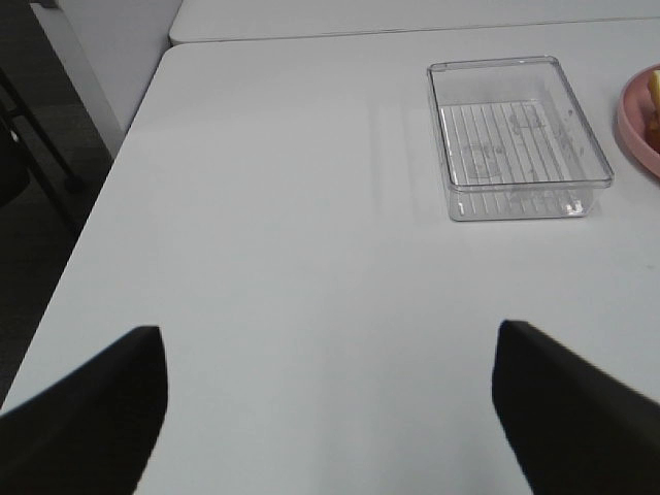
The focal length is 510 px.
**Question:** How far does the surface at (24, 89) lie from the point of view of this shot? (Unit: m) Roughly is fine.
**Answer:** Depth: 2.08 meters.

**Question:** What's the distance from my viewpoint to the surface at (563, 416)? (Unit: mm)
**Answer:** Approximately 91 millimeters.

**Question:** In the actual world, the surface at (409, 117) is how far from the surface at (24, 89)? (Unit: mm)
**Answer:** Looks like 2052 millimeters.

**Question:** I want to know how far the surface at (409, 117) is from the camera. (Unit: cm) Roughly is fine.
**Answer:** Estimated at 57 centimeters.

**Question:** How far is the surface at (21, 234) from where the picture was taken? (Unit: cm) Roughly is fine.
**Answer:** About 156 centimeters.

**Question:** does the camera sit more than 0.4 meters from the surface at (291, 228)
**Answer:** Yep

